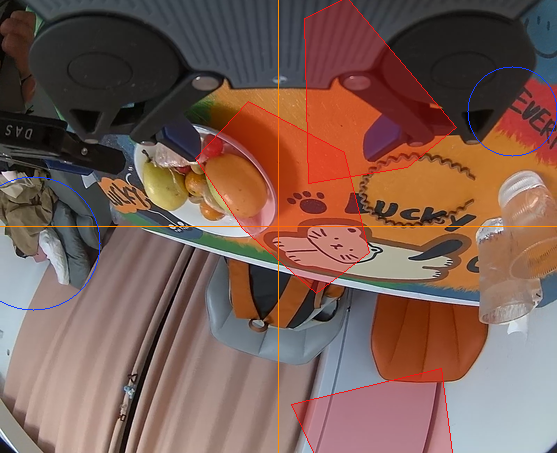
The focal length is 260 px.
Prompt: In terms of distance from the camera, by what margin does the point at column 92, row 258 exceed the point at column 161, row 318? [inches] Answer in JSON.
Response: {"estimate_in": 11.7}

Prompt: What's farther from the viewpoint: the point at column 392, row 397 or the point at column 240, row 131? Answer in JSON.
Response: {"estimate": "point at column 392, row 397"}

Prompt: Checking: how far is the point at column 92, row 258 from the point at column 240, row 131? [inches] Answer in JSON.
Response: {"estimate_in": 87.4}

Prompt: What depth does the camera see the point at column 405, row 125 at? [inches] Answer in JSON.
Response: {"estimate_in": 3.1}

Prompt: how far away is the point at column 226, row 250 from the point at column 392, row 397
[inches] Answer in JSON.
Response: {"estimate_in": 36.7}

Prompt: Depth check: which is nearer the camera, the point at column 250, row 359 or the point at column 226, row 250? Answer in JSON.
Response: {"estimate": "point at column 226, row 250"}

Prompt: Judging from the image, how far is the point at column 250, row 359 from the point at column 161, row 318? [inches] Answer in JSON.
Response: {"estimate_in": 25.3}

